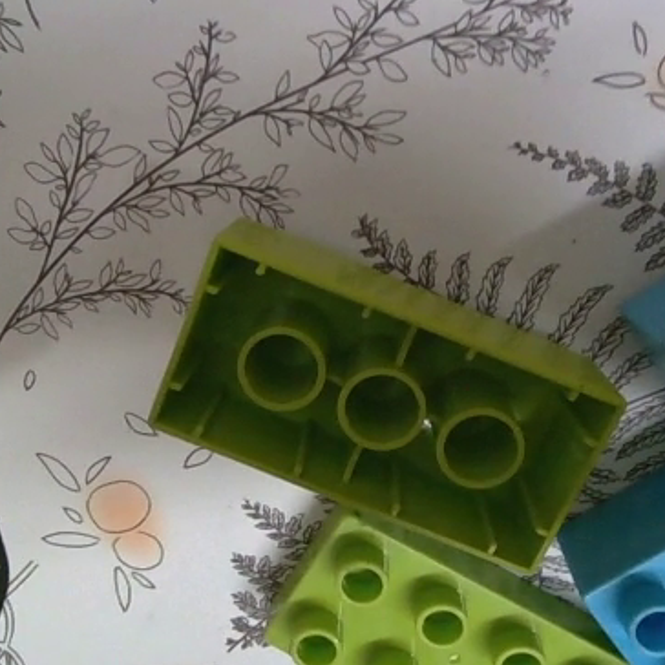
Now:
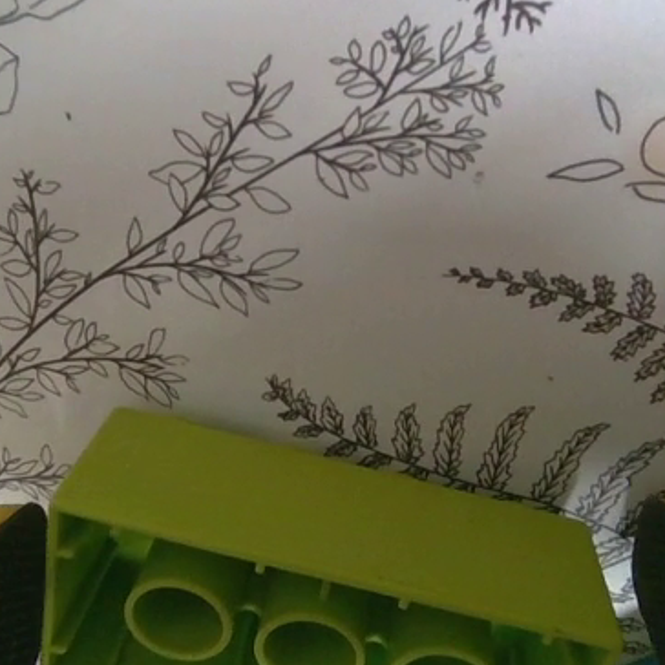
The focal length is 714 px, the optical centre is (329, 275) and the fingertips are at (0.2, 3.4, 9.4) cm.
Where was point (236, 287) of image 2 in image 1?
[352, 137]
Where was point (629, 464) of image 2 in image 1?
[623, 324]
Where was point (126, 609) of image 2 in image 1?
[242, 354]
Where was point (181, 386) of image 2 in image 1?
[288, 216]
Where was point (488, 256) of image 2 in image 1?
[543, 136]
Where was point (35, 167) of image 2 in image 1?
[220, 19]
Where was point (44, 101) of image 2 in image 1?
out of view
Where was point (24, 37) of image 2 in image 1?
out of view
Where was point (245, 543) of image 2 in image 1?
[354, 296]
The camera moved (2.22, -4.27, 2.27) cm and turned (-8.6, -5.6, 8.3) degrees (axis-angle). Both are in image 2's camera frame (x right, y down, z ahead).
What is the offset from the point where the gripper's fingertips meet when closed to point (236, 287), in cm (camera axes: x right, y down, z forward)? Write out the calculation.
Same point in image 1: (352, 137)
Lens distortion: small
Corrected for the turn = (352, 137) rotated by (8.6, 5.6, -8.3) degrees = (395, 13)
Shift in y = 13 - 287 = -274 px
Pixels from centre = 13 - 275 = -262 px
Depth = (focal length * move down - pixels from centre * move ahead) / shift = (714 * (-4.27) - (-262) * 2.27) / (-274) = (-3048.78 - (-594.74)) / (-274) = -2454.04 / (-274) = 9.0 cm
Right of the camera = (x - centre x) * depth / focal length = (236 - 329) * 9.0 / 714 = -1.2 cm
Down from the camera = (y - centre y) * depth / focal length = (287 - 275) * 9.0 / 714 = 0.2 cm
From the fingertips = (right, down, depth) - fingertips = (-1.2, 0.2, 9.0) - (0.2, 3.4, 9.4) = (-1.4, -3.2, -0.4) cm
Between the fingers? no
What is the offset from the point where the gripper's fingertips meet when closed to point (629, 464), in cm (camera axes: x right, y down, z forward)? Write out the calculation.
Same point in image 1: (623, 324)
Lens distortion: small
Corrected for the turn = (623, 324) rotated by (8.6, 5.6, -8.3) degrees = (706, 166)
Shift in y = 166 - 464 = -298 px
Pixels from centre = 166 - 275 = -109 px
Depth = (focal length * move down - pixels from centre * move ahead) / shift = (714 * (-4.27) - (-109) * 2.27) / (-298) = (-3048.78 - (-247.43)) / (-298) = -2801.35 / (-298) = 9.4 cm
Right of the camera = (x - centre x) * depth / focal length = (629 - 329) * 9.4 / 714 = 3.9 cm
Down from the camera = (y - centre y) * depth / focal length = (464 - 275) * 9.4 / 714 = 2.5 cm
From the fingertips = (right, down, depth) - fingertips = (3.9, 2.5, 9.4) - (0.2, 3.4, 9.4) = (3.7, -0.9, 0.0) cm
Between the fingers? maybe
